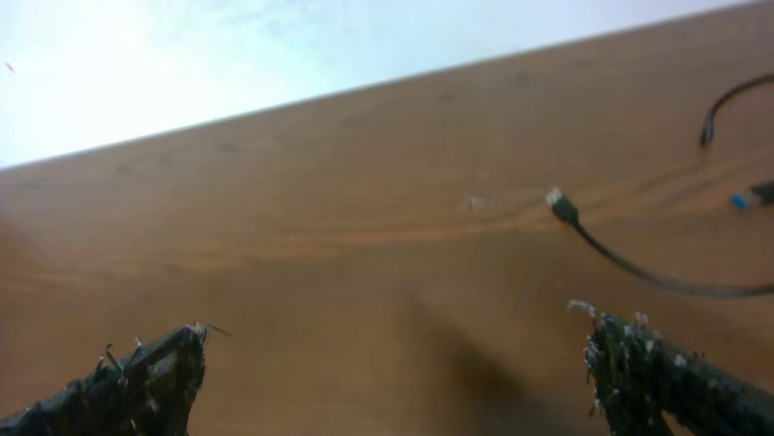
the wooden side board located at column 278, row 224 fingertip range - 0.334 m
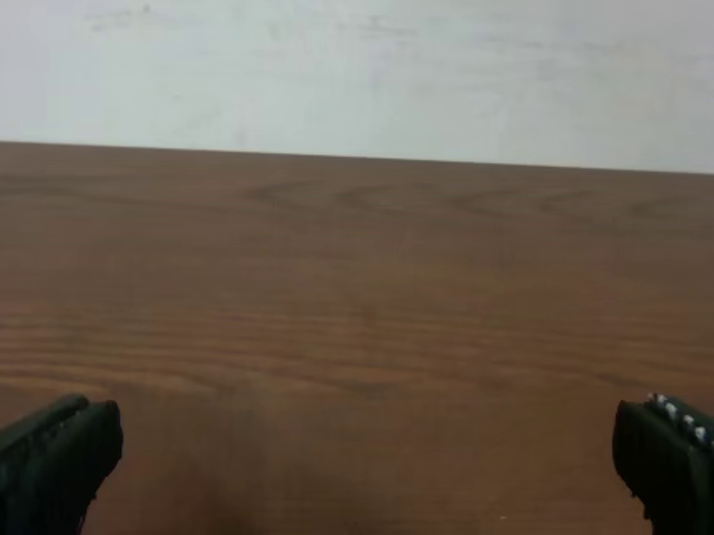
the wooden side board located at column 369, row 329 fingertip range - 0.287 m
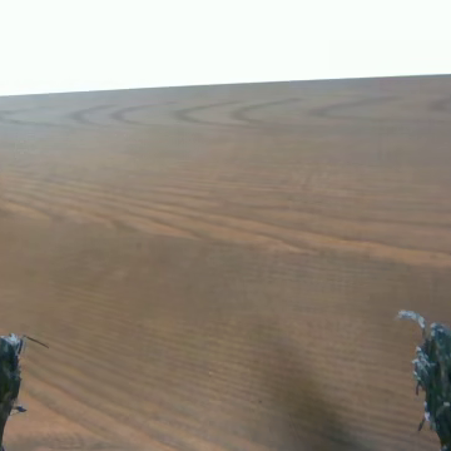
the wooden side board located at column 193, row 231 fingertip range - 0.290 m
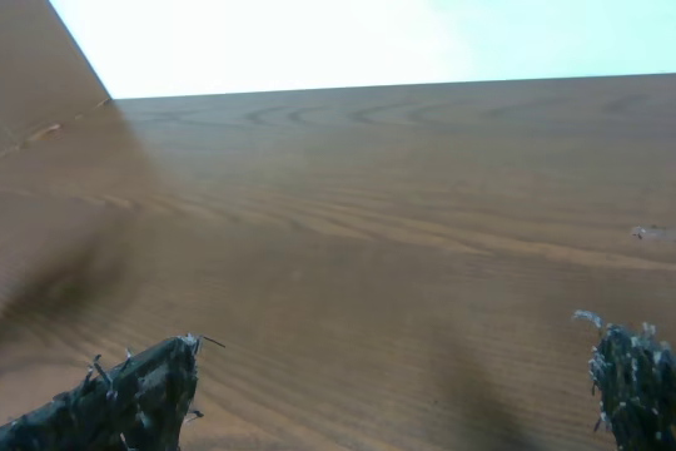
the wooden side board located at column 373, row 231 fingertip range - 0.290 m
